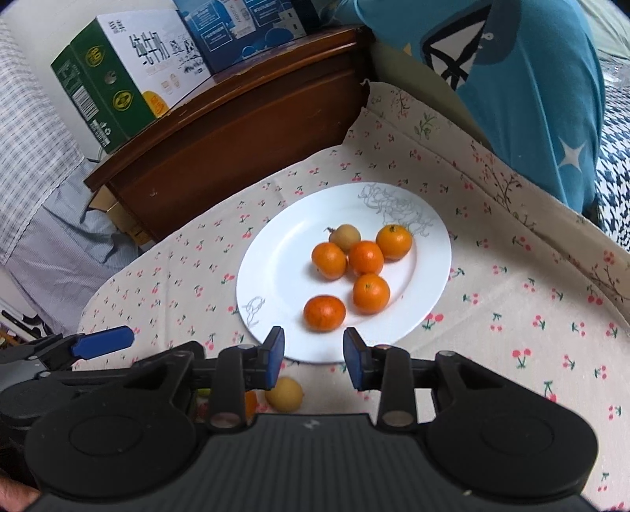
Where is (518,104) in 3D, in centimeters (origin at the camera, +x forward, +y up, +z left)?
(13.0, 10.1, -13.0)

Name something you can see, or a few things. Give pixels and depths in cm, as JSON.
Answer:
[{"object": "yellowish fruit", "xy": [284, 394], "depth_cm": 19.1}, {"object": "white plate", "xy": [275, 252], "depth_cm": 30.7}]

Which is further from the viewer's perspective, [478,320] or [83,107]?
[83,107]

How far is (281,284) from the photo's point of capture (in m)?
0.28

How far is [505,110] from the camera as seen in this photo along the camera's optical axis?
14.5 cm

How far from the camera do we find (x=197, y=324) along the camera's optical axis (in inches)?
11.57

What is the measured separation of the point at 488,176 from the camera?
0.20m

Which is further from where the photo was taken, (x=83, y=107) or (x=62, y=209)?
(x=62, y=209)

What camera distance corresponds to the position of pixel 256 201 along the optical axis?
0.40m

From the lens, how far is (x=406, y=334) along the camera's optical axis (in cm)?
19.6

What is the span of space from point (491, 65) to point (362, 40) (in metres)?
0.24

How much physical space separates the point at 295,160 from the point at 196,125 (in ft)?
0.52

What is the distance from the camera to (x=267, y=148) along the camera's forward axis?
0.41 metres

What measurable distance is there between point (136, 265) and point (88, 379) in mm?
366

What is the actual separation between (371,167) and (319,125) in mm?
111

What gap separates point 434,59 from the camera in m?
0.19

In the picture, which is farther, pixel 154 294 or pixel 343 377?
pixel 154 294

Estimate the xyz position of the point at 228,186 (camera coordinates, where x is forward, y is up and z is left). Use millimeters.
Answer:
(447, 125, 133)
